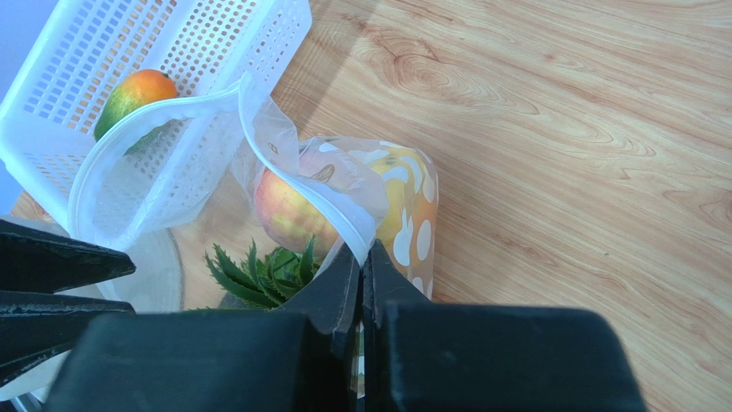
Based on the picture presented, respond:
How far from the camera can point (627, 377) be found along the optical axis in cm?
3.1

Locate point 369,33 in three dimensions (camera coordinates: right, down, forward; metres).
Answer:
(0.009, -0.185, 0.397)

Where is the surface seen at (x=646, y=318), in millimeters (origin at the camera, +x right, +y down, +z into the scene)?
(218, 87, 278)

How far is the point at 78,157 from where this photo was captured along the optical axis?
442 mm

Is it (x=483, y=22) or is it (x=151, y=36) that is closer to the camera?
(x=483, y=22)

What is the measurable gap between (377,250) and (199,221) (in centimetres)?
35.6

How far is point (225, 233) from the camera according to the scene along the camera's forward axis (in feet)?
1.352

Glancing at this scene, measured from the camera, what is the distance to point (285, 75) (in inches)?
16.65

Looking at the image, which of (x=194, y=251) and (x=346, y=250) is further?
(x=194, y=251)

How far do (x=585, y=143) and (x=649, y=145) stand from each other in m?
0.046

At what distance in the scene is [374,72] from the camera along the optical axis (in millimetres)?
387

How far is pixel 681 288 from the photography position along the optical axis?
0.900 ft

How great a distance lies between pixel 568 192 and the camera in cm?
31.0

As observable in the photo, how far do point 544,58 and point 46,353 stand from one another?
392mm

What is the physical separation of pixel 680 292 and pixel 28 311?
1.251ft

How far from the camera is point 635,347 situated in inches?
10.93

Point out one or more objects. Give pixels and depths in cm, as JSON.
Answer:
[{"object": "orange-green mango", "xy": [129, 95], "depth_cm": 40.4}, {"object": "white basket", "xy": [198, 43], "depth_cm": 46.7}]

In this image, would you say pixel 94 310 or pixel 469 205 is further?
pixel 469 205
